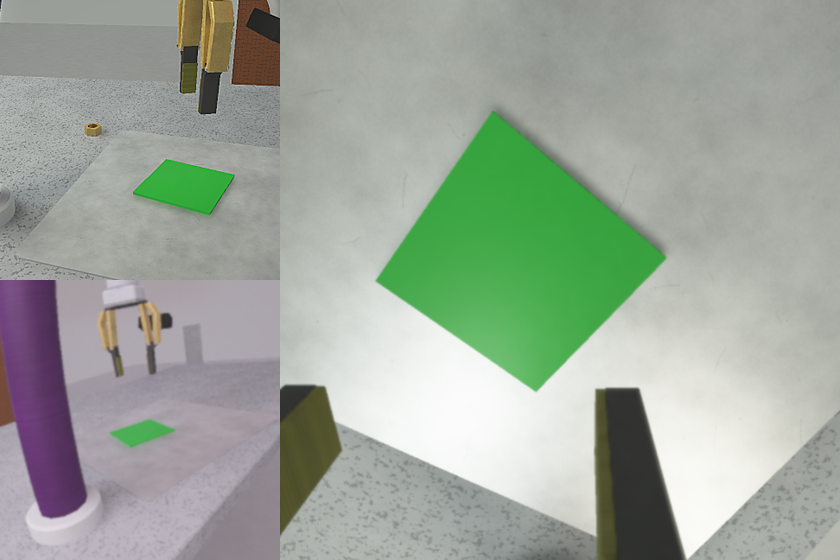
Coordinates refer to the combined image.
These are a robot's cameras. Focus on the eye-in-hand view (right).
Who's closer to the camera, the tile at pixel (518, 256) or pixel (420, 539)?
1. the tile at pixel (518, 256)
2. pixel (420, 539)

1

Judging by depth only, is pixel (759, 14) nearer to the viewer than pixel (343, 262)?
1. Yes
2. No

1

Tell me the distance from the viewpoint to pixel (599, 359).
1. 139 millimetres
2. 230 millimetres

2

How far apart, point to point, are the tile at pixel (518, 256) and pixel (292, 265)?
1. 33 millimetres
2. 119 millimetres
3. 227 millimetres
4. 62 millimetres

2

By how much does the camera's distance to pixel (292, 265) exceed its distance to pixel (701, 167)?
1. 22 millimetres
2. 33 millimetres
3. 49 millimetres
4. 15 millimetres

2

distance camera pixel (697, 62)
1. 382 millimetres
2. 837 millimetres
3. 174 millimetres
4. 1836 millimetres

3

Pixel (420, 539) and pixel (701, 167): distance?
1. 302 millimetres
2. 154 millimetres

1

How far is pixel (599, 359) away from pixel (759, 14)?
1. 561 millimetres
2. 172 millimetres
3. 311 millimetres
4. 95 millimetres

2

